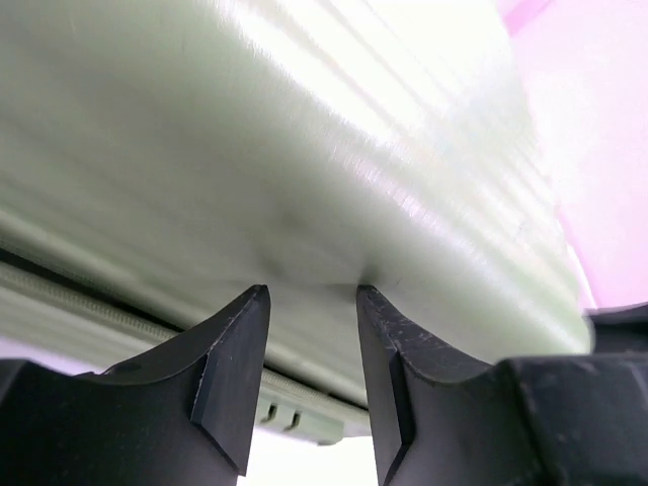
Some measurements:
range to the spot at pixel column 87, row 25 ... 9.6 cm
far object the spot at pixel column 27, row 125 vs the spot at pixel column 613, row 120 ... The spot at pixel column 613, row 120
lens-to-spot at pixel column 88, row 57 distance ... 9.9 cm
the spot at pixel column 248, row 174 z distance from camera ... 12.3 cm
